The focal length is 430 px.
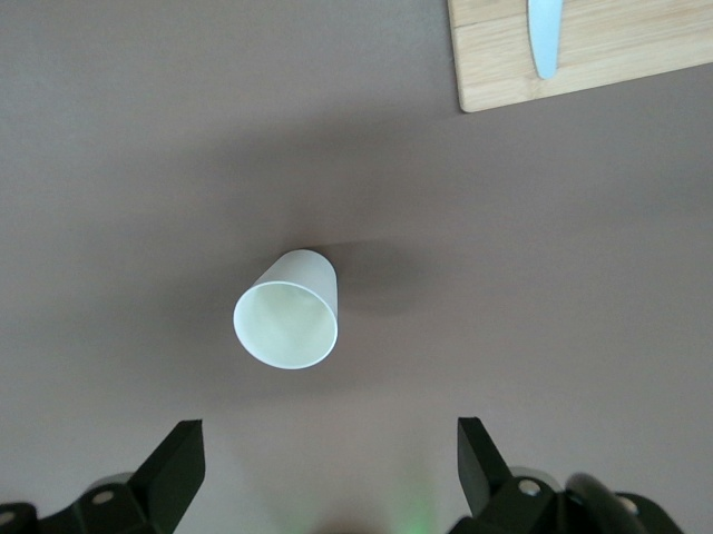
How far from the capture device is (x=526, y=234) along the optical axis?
352 mm

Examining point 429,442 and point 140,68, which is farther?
point 429,442

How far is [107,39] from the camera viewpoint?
1.020 ft

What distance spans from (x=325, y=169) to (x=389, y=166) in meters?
0.050

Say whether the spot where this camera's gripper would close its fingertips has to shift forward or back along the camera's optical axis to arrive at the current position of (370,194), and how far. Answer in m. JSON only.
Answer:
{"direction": "forward", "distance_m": 0.184}

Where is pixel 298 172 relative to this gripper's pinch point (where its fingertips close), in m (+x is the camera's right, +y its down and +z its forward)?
(-0.038, -0.136, 0.180)

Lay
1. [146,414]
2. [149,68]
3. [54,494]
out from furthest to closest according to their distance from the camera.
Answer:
1. [54,494]
2. [146,414]
3. [149,68]

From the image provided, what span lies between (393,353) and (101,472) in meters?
0.401

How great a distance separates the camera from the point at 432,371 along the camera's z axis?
1.375 feet

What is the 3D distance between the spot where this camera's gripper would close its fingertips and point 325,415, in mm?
307

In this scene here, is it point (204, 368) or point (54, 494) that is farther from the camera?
point (54, 494)

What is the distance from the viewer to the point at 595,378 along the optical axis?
409mm

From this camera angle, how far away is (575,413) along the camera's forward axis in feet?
1.407

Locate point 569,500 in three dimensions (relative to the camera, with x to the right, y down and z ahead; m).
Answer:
(0.052, 0.057, 0.104)

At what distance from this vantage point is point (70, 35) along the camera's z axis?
0.312 meters

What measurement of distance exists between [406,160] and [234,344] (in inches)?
9.48

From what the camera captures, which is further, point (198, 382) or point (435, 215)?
point (198, 382)

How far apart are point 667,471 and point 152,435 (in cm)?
56.6

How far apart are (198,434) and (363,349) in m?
0.276

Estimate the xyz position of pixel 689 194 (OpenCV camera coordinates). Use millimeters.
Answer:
(254, -58, 328)

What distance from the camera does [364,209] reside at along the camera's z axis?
35.3cm

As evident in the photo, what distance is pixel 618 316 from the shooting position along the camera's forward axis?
0.379 m

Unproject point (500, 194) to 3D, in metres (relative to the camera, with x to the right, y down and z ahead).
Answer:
(0.112, -0.059, 0.340)

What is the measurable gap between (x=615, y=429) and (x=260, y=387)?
366 millimetres

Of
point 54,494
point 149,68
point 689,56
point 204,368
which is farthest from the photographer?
point 54,494

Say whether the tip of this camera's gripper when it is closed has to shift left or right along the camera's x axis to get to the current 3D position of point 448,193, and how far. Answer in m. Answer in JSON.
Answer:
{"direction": "right", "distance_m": 0.082}

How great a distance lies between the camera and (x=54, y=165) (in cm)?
35.5
